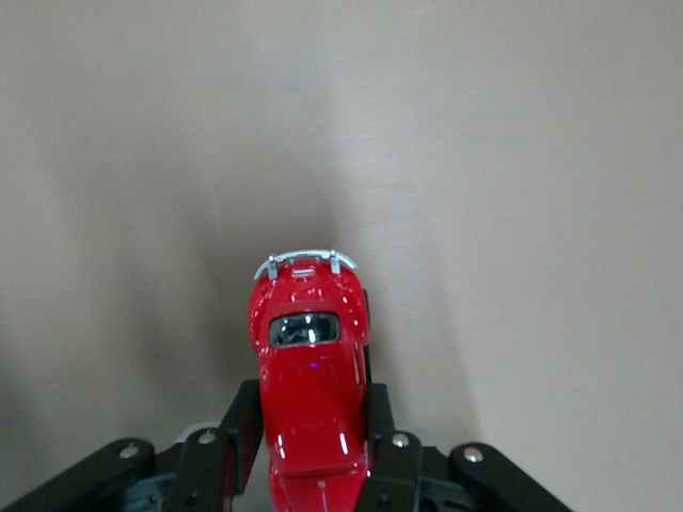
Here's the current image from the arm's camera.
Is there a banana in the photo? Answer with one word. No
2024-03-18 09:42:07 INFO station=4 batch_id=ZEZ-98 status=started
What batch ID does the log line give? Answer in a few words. ZEZ-98
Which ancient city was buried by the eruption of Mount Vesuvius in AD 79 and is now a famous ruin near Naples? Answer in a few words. Pompeii
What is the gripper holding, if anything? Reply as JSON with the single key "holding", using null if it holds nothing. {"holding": "red toy car"}
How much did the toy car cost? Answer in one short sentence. I can't tell the toy car's price from a photo.
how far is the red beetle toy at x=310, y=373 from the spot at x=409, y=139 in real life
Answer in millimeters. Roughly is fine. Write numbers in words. One hundred eighteen millimetres.
